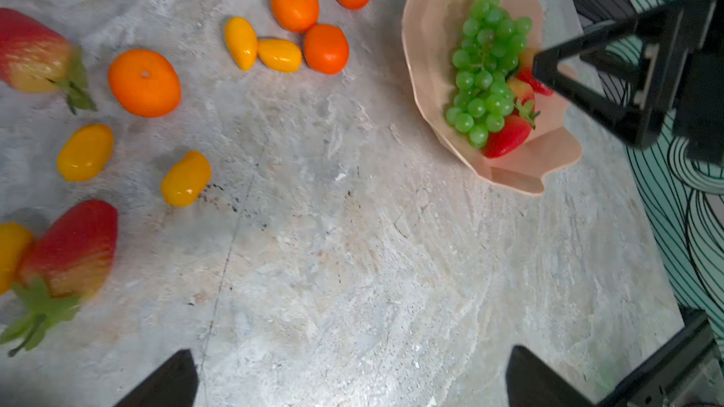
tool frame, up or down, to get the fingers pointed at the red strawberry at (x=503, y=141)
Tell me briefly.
Move down.

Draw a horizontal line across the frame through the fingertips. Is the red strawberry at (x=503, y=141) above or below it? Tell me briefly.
In the frame, the red strawberry at (x=503, y=141) is above the fingertips.

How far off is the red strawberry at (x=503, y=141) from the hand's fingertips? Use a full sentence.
Measured from the fingertips, the red strawberry at (x=503, y=141) is 295 millimeters away.

